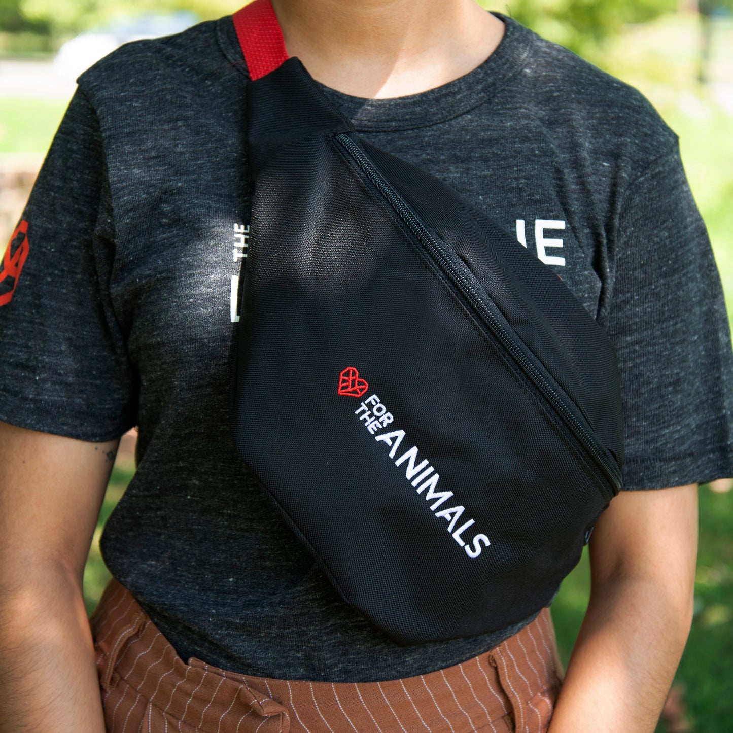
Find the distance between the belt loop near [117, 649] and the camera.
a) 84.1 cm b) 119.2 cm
a
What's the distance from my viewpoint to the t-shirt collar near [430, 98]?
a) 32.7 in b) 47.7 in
a
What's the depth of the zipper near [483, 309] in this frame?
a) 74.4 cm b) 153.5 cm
a
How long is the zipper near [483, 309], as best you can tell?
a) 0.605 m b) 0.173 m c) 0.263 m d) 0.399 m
c
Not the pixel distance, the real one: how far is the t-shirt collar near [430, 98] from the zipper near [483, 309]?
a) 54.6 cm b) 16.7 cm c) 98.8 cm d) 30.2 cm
b
